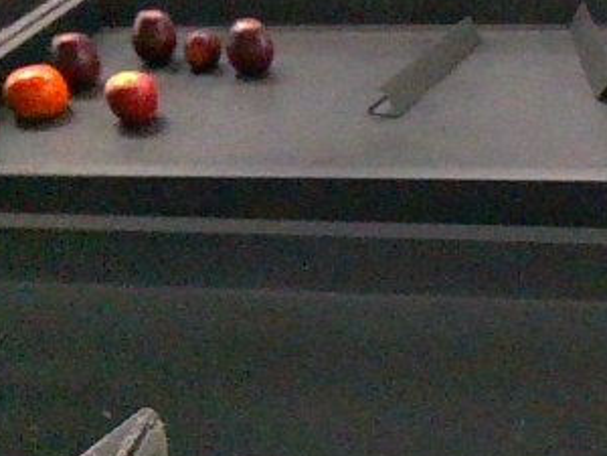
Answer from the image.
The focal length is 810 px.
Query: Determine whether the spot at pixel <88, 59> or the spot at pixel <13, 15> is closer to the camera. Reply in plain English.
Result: In the depth comparison of the spot at pixel <88, 59> and the spot at pixel <13, 15>, the closer one is the spot at pixel <88, 59>.
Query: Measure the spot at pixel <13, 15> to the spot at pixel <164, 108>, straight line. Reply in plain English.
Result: The estimated distance from the spot at pixel <164, 108> to the spot at pixel <13, 15> is 0.55 meters.
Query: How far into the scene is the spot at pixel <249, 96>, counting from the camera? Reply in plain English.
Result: The camera depth at the spot at pixel <249, 96> is 1.28 meters.
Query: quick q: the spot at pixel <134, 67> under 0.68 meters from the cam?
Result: No
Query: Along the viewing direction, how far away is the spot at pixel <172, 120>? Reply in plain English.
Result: The camera is separated from the spot at pixel <172, 120> by 1.22 meters.
